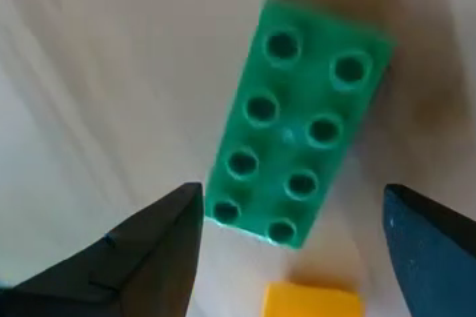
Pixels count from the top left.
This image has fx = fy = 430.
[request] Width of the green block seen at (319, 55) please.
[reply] 0.030 meters
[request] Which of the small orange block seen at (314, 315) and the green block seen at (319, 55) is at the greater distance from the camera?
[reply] the small orange block
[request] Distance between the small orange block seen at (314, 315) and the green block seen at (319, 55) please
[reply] 0.085 meters
